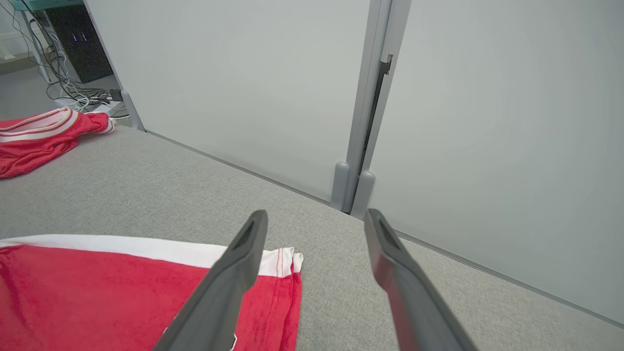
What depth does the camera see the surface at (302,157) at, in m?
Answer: It's roughly 0.693 meters from the lens.
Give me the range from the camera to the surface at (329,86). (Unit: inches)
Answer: Roughly 20.9 inches.
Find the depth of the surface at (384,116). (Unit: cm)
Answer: Maybe 51.0 centimeters.
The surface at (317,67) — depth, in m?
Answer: Around 0.519 meters.
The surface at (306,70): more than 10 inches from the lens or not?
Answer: yep
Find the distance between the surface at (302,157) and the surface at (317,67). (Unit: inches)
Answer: Just about 9.7 inches.
